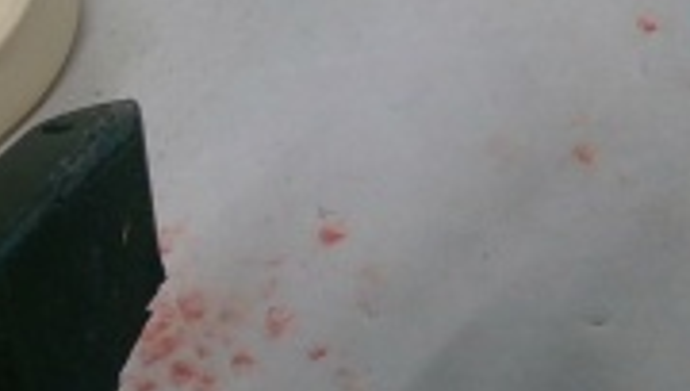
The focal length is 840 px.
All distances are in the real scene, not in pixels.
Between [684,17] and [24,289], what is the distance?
121 mm

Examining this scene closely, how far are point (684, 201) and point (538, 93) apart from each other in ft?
0.11

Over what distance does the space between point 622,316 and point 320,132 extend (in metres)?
0.06

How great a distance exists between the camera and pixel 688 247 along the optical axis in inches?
5.04

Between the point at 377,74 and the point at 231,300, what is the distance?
0.166 feet

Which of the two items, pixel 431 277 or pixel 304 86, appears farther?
pixel 304 86

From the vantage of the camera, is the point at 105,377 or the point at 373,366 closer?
the point at 105,377

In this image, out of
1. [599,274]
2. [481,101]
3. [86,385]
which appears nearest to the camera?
[86,385]

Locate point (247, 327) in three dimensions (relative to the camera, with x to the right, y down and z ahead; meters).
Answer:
(-0.016, 0.022, 0.142)

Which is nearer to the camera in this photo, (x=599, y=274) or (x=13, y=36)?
(x=599, y=274)

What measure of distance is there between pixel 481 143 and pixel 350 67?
3.2 cm

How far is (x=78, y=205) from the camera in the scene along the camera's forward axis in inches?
3.51

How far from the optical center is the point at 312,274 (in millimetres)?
144

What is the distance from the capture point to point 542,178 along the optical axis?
0.14m

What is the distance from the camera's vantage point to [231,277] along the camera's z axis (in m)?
0.15

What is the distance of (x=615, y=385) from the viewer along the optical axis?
4.80 inches

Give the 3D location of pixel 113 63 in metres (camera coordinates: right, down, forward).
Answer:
(-0.048, -0.028, 0.179)

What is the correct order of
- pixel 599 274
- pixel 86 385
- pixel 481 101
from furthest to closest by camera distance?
pixel 481 101 > pixel 599 274 > pixel 86 385

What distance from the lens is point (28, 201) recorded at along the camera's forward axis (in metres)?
0.08

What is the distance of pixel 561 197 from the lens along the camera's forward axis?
13.8 centimetres

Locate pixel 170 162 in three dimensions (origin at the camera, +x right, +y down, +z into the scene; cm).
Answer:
(-3.3, -0.6, 16.3)

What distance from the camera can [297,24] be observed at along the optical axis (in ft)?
0.56

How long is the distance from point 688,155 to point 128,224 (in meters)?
0.09
